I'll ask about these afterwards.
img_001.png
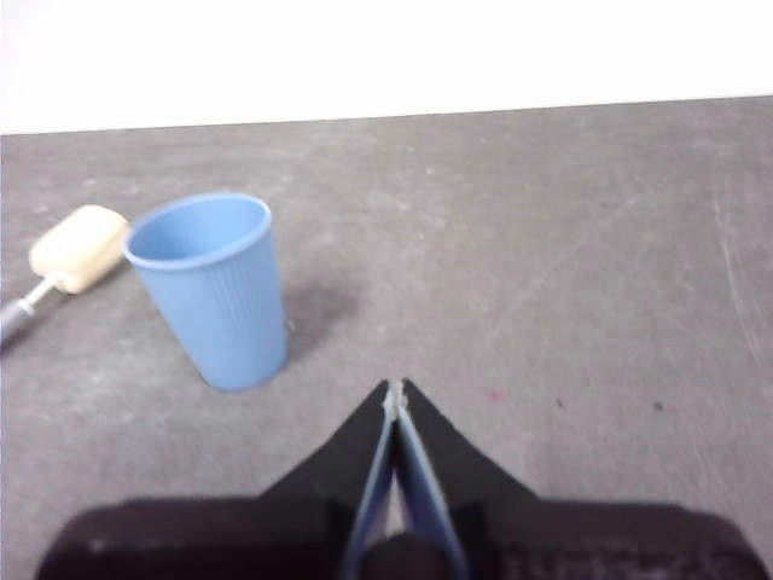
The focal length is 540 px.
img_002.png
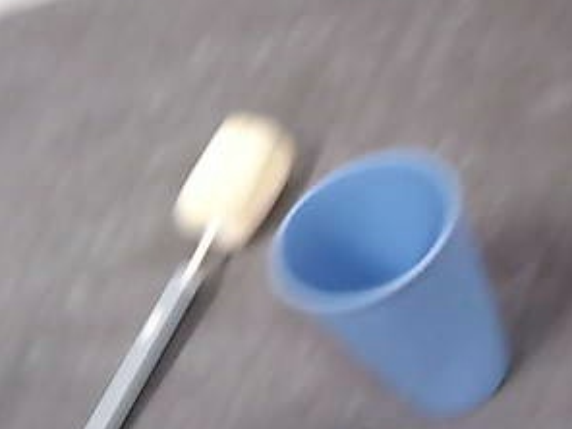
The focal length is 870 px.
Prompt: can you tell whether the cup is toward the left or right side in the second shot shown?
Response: Right.

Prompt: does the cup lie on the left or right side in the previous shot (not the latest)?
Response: Left.

